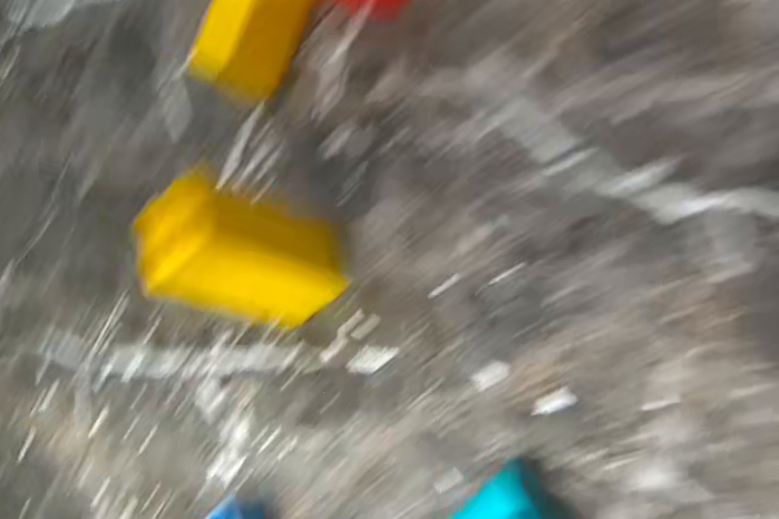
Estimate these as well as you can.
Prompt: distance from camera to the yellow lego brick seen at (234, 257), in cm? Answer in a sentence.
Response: Relative to the camera, the yellow lego brick seen at (234, 257) sits at a depth of 28.5 centimeters.

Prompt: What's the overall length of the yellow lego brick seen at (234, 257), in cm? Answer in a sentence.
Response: The actual length of the yellow lego brick seen at (234, 257) is close to 8.5 centimeters.

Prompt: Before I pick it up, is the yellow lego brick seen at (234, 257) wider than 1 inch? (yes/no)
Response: yes

